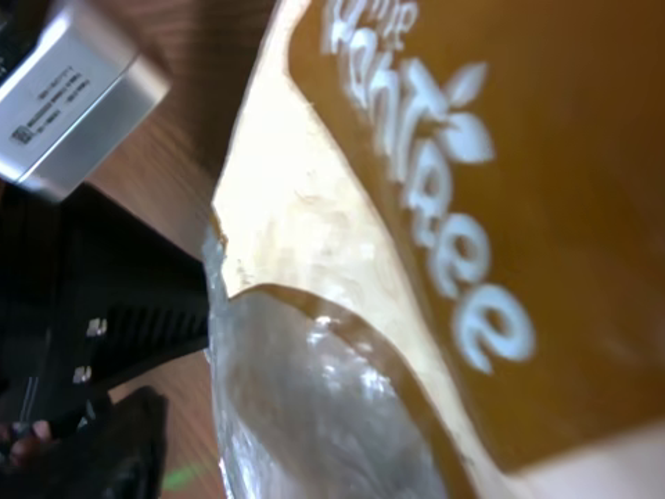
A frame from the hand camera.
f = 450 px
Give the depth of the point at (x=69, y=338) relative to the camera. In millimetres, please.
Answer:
About 135 mm
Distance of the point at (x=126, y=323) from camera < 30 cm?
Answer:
Yes
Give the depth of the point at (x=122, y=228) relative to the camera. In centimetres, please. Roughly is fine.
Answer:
About 15 cm
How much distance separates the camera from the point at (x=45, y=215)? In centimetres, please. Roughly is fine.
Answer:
About 13 cm
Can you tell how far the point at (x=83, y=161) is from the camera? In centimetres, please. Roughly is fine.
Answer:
About 11 cm
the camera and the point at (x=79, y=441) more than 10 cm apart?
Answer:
No
